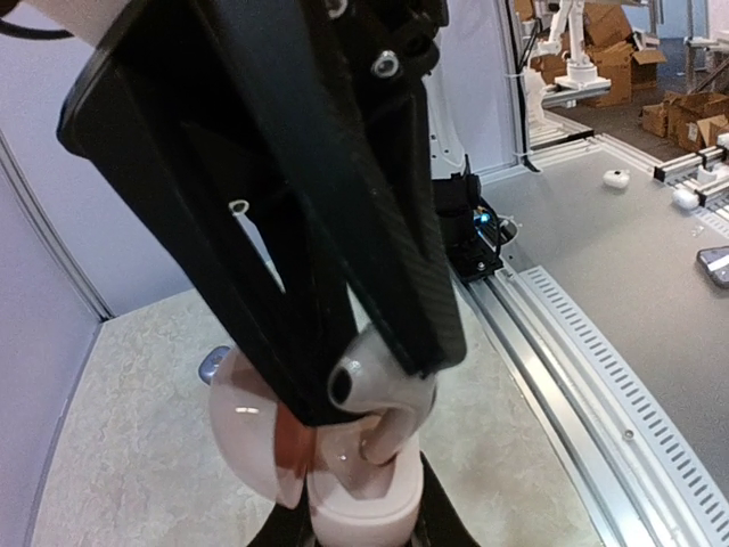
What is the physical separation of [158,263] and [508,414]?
2.372 ft

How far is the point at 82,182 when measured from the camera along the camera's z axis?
2.052ft

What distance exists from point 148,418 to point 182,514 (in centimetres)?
17.9

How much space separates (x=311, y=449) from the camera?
6.3cm

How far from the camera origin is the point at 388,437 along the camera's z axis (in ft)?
0.198

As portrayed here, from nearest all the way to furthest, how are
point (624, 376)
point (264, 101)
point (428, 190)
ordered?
1. point (264, 101)
2. point (428, 190)
3. point (624, 376)

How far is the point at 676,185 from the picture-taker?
58.0 centimetres

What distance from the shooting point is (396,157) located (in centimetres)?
7.7

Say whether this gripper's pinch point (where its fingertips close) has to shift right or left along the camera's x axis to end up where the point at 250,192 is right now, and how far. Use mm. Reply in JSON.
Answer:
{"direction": "left", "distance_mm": 28}

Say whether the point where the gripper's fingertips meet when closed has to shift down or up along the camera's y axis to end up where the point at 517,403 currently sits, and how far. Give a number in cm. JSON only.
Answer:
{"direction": "down", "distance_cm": 9.1}

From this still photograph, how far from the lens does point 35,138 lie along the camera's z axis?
0.552 metres

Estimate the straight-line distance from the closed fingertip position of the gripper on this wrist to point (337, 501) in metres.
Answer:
0.041

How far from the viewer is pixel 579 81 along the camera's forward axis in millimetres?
1068

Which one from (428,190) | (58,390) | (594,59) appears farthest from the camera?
(594,59)

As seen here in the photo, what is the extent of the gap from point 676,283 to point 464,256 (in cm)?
32.4

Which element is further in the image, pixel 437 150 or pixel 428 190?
pixel 437 150

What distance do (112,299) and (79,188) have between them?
276mm

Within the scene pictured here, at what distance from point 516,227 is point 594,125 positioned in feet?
9.735

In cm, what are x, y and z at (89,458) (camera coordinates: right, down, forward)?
(-40.9, 28.6, 43.7)

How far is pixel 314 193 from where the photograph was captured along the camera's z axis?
47 mm

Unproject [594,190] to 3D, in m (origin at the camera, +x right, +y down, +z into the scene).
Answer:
(0.442, -0.147, 0.637)

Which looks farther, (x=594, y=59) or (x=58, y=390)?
(x=594, y=59)

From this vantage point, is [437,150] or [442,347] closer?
[442,347]

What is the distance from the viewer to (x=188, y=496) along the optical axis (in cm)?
37.1

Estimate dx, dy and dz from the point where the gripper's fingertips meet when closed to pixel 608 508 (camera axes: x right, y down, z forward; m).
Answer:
(0.221, 0.162, 0.159)

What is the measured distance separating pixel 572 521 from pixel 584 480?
42 millimetres

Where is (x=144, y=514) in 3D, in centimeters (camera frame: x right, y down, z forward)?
(-26.4, 30.0, 35.6)
